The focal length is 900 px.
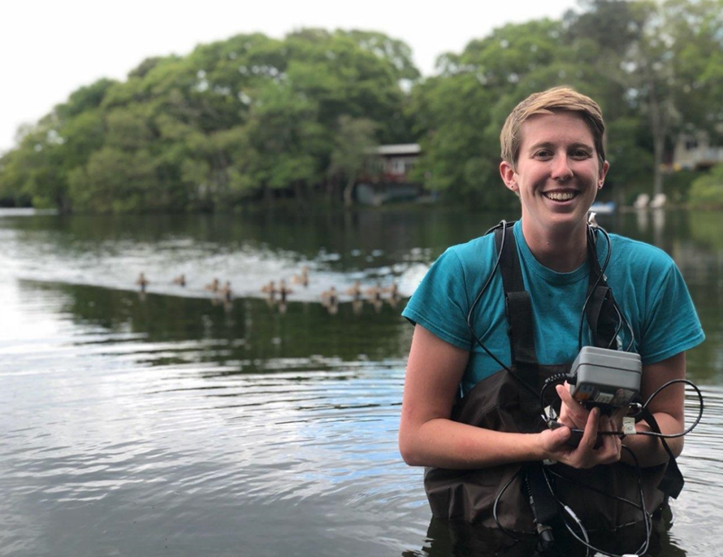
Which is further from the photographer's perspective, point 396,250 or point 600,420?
point 396,250

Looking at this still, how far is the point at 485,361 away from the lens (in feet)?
11.1

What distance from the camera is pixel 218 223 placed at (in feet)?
207

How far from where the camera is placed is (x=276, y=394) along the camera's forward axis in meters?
7.93

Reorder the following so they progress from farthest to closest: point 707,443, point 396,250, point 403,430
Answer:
point 396,250 → point 707,443 → point 403,430

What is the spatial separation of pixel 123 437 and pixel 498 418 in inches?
148

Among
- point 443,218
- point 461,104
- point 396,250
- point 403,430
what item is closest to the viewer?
point 403,430

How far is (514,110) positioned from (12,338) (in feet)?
34.6

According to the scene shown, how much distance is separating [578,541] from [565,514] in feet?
0.41

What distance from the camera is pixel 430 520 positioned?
442 cm

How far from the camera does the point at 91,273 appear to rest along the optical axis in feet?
87.4

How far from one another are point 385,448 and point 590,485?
2618 mm

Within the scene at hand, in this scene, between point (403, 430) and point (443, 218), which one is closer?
point (403, 430)

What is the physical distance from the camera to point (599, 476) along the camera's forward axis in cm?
340

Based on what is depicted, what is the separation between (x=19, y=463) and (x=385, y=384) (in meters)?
3.62

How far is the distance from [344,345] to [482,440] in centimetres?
844

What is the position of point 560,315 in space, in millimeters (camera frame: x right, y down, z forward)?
(739, 135, 3324)

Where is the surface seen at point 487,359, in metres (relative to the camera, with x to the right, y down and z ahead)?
(0.48, 0.30, 3.38)

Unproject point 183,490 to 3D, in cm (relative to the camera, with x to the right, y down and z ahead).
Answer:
(-100, 119, 505)

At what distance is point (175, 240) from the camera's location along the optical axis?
44281mm

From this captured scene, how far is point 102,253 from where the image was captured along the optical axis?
35594 millimetres

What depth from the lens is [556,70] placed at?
63.4 metres

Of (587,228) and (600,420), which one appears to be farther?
(587,228)
